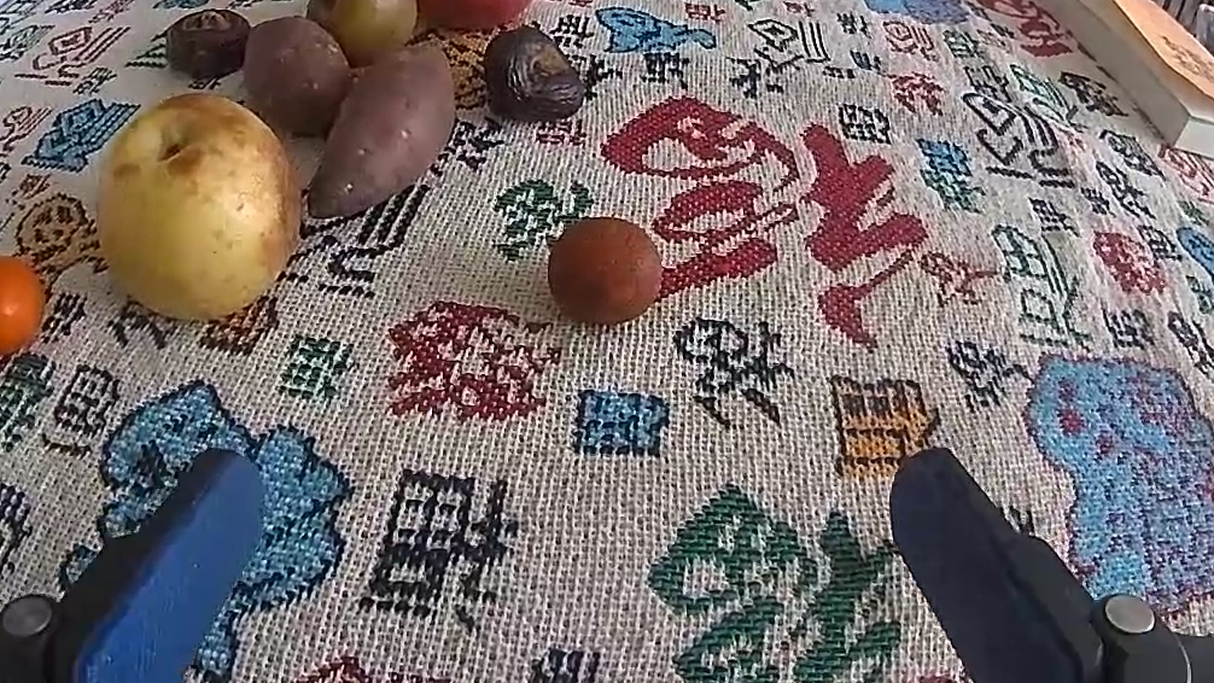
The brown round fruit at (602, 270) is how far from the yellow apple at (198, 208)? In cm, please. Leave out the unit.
10.9
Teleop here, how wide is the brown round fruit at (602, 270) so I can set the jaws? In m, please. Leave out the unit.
0.032
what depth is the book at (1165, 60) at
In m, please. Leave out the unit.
0.327
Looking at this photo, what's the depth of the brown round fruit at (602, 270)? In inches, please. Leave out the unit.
7.8
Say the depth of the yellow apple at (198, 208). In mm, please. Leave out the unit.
175
